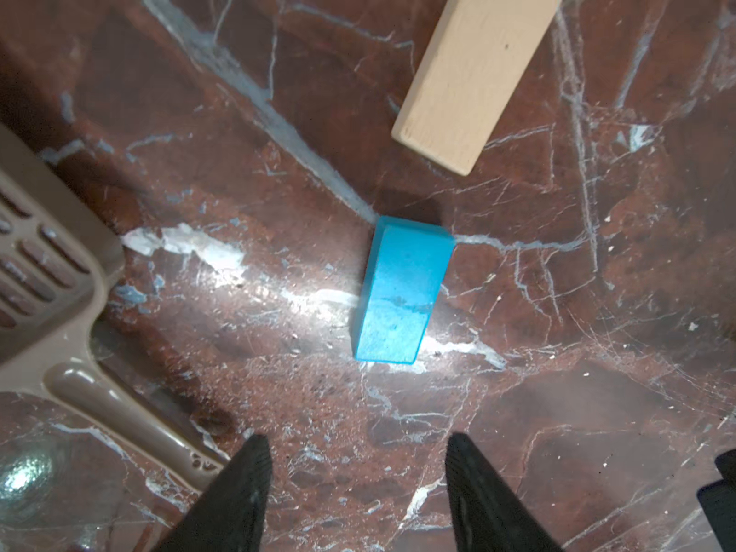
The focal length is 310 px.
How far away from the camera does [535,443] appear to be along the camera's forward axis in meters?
0.209

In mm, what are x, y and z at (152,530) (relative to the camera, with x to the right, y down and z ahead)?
(-133, 147, 187)

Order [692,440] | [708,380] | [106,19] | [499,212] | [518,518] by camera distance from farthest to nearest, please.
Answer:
[692,440]
[708,380]
[499,212]
[106,19]
[518,518]

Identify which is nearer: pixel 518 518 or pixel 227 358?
pixel 518 518

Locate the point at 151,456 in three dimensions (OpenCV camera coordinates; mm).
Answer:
(-97, 75, 135)

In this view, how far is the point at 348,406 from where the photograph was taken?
17.0 cm

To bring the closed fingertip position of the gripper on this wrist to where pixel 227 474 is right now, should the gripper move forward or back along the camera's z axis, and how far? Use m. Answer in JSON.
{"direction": "back", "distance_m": 0.020}

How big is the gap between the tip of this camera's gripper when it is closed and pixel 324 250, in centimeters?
7.1

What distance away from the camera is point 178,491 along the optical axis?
17.7 cm

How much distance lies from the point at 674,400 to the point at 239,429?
10.94 inches

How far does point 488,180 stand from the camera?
129 mm

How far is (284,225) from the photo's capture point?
12.3cm

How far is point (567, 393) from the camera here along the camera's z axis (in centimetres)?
19.3

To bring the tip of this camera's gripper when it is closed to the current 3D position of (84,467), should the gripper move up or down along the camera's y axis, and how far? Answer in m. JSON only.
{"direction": "down", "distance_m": 0.044}

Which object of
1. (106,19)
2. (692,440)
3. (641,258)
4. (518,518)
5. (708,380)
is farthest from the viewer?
(692,440)

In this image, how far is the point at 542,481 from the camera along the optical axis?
0.757ft

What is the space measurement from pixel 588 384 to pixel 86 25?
275 mm

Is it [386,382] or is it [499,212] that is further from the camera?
[386,382]

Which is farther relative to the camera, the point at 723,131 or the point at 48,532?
the point at 48,532

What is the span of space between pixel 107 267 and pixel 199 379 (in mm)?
67

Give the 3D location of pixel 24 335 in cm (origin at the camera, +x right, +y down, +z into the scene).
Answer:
(-13.8, 2.2, 11.9)

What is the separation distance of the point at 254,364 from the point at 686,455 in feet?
1.072

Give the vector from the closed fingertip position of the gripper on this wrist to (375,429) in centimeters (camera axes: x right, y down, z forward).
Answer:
(0.7, 3.4, 8.5)

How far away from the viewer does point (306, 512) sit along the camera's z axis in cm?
20.3

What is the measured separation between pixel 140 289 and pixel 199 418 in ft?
0.236

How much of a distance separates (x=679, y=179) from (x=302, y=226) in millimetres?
169

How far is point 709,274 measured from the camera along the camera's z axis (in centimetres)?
17.1
